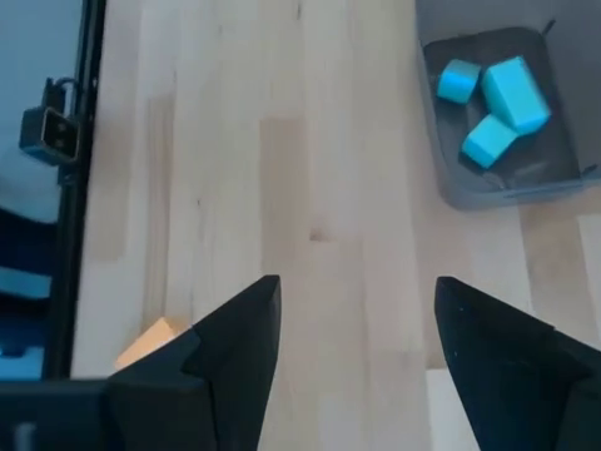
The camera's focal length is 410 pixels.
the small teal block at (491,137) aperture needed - 4 centimetres.
